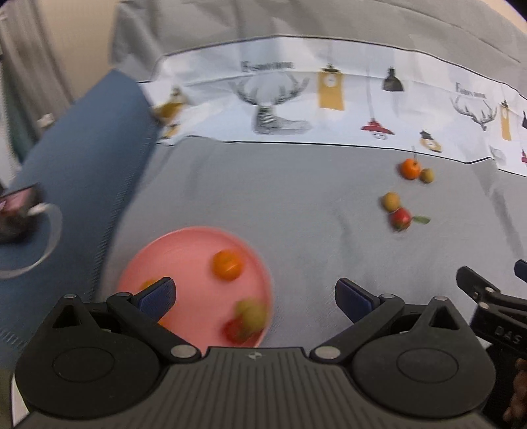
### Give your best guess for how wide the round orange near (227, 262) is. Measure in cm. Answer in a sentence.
The round orange near (227, 262) has a width of 3.9 centimetres.

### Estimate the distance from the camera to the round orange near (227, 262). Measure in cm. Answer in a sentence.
The photo places the round orange near (227, 262) at a depth of 29.3 centimetres.

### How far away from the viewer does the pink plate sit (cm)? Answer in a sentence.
Along the camera's viewing axis, the pink plate is 32.2 centimetres out.

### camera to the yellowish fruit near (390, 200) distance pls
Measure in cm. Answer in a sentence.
Along the camera's viewing axis, the yellowish fruit near (390, 200) is 34.7 centimetres out.

